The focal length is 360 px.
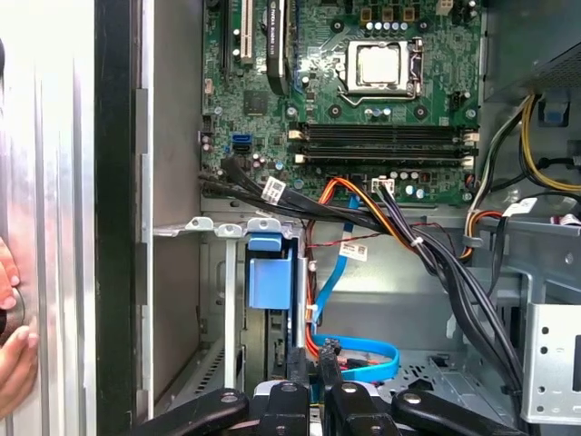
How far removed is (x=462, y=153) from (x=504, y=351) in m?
0.16

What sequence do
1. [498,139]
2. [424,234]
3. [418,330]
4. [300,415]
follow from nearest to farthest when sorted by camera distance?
[300,415] < [424,234] < [498,139] < [418,330]

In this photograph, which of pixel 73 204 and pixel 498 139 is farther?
pixel 73 204

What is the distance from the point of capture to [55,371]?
0.36m

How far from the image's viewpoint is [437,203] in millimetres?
327

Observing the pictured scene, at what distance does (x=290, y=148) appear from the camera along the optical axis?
318 millimetres

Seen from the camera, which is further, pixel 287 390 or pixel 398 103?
pixel 398 103

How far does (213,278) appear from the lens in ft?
1.13

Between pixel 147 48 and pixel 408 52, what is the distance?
0.23 meters

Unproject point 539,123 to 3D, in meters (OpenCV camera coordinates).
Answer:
(0.224, -0.088, 0.318)

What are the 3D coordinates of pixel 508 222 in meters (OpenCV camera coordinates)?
(0.154, -0.001, 0.250)

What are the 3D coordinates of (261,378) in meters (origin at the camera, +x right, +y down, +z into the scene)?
(-0.015, 0.085, 0.195)

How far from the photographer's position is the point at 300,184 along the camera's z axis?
0.32 metres

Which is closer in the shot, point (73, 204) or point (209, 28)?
point (209, 28)

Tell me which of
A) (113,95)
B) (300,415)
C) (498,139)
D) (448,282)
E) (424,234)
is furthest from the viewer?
(498,139)

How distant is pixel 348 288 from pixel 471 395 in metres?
0.13

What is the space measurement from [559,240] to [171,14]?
0.970 feet

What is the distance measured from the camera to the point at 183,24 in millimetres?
284

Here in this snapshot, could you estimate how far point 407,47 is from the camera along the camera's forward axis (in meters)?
0.31

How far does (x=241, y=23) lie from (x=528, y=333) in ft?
1.03

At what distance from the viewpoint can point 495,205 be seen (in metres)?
0.32

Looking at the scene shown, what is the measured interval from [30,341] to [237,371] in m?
0.29

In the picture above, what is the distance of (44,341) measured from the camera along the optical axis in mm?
364
